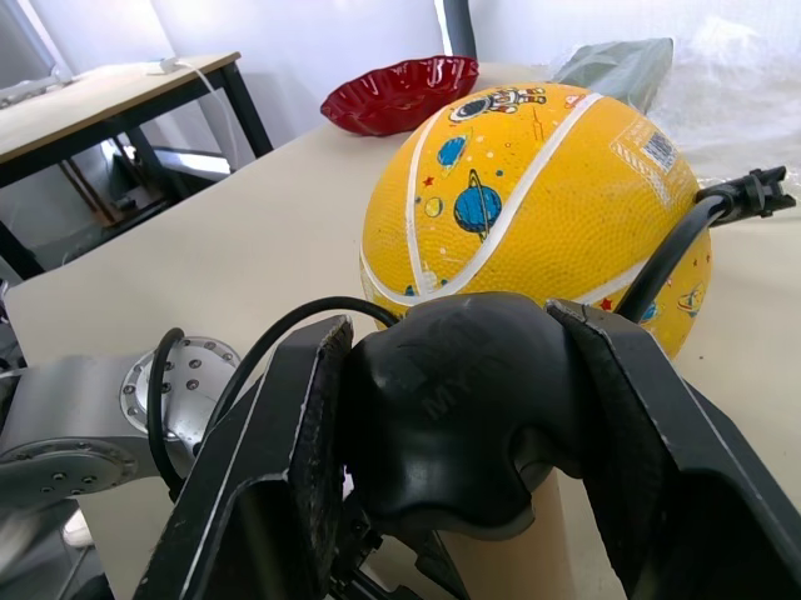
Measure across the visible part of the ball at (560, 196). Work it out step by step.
Actual size ≈ 15.3 cm
Endpoints: (371, 199), (694, 195)
Size in the image = sqrt((694 - 371)^2 + (199 - 195)^2) = 323 px
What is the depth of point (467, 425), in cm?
6.9
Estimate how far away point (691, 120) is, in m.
0.44
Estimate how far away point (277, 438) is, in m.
0.06
